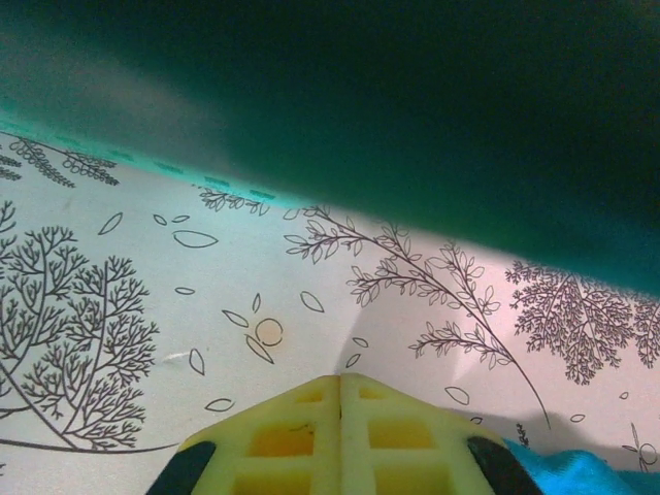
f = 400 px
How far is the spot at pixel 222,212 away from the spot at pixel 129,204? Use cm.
2.4 centimetres
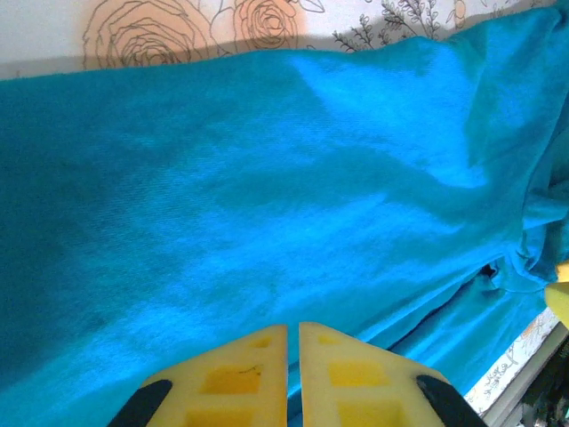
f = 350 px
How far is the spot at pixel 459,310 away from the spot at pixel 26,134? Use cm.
22.8 centimetres
